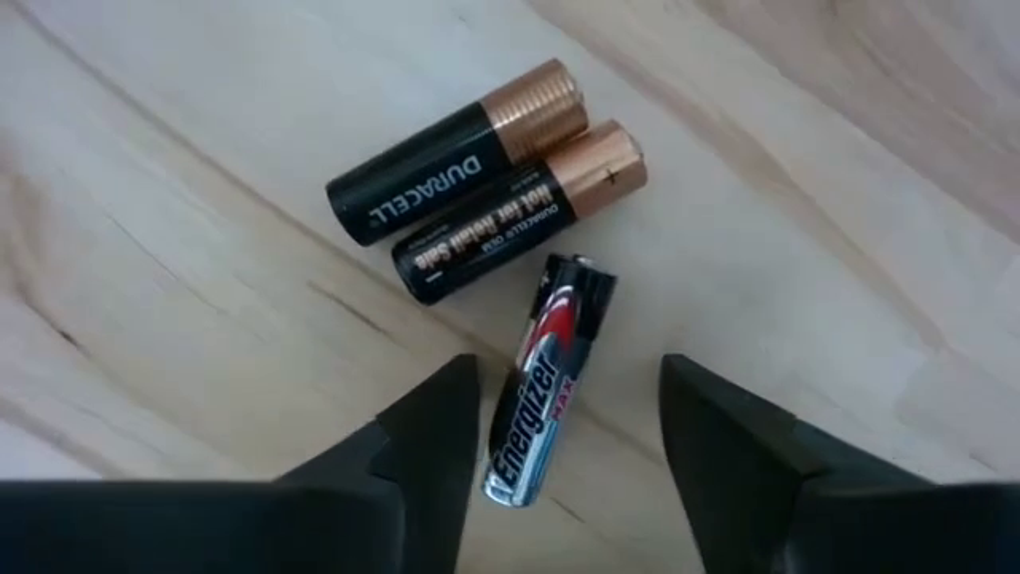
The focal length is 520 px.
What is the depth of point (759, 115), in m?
0.098
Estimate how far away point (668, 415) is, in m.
0.095
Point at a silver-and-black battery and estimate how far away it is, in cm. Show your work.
Location: (542, 391)
Edge pixels: (502, 504), (586, 258)
Size in the image = sqrt((586 - 502)**2 + (504 - 258)**2) = 260 px
True size ~ 5.0 cm
Depth = focal length * true size / size in the image = 520 * 5.0 / 260 = 10.0 cm
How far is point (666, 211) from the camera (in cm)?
10.1
